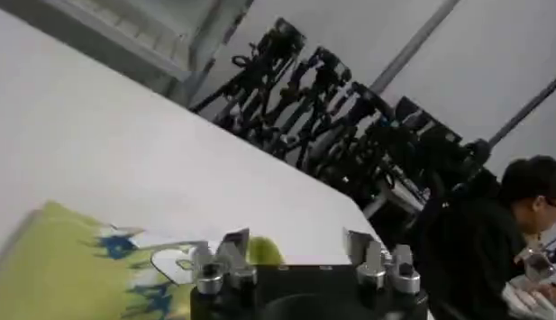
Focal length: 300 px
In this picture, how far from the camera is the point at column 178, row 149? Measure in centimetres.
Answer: Maybe 45.2 cm.
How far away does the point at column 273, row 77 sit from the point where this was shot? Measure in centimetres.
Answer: Looks like 109.7 cm.
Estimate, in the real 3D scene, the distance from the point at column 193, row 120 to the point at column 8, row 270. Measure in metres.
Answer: My estimate is 0.400 m.
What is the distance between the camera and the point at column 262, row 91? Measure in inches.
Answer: Roughly 43.5 in.
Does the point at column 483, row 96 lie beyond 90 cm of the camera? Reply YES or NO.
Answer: YES.
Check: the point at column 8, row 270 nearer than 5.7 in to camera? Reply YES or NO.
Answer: NO.
